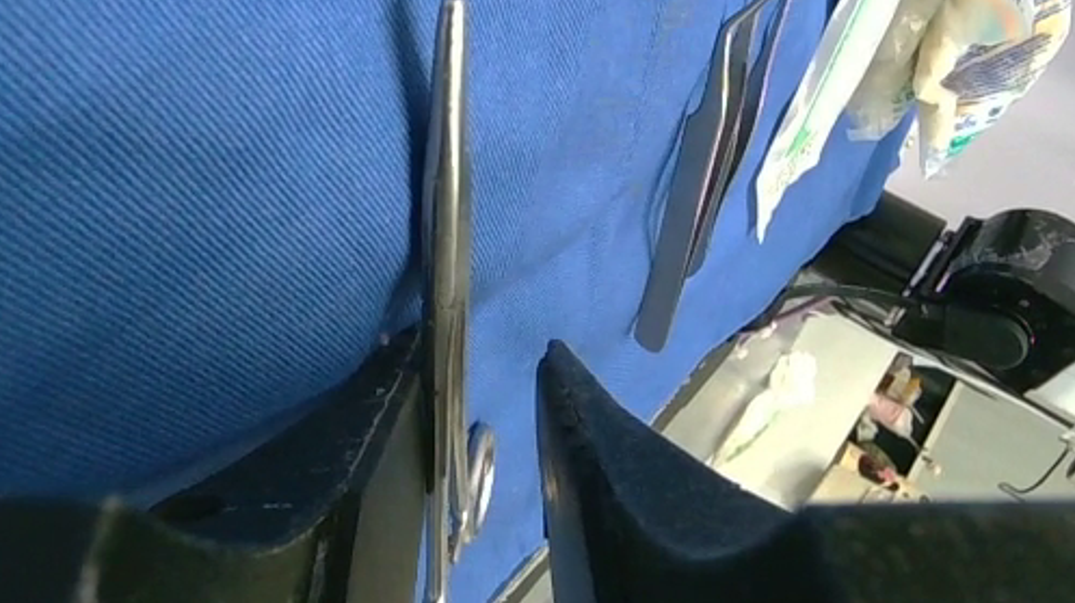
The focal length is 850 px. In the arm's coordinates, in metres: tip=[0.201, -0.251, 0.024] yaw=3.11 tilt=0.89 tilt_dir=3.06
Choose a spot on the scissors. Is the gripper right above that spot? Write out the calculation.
Scissors: pixel (446, 150)
Going straight down, the gripper lands at: (462, 337)
Offset right in the picture: about -0.006 m
Offset up in the picture: about 0.056 m
Picture right, in the arm's axes = (cos(yaw), sin(yaw)) = (cos(3.11), sin(3.11)) = (-1.000, 0.032)
Picture up, in the arm's axes = (-sin(yaw), cos(yaw)) = (-0.032, -1.000)
Move = offset right * picture right + offset up * picture up = -0.006 * (-1.000, 0.032) + 0.056 * (-0.032, -1.000) = (0.004, -0.056) m
Goal = tip + move = (0.201, -0.251) + (0.004, -0.056) = (0.205, -0.307) m
Distance to move = sqrt(0.004^2 + (-0.056)^2) = 0.056 m
Lined up (within 0.02 m)? 0.056 >= 0.02, so no
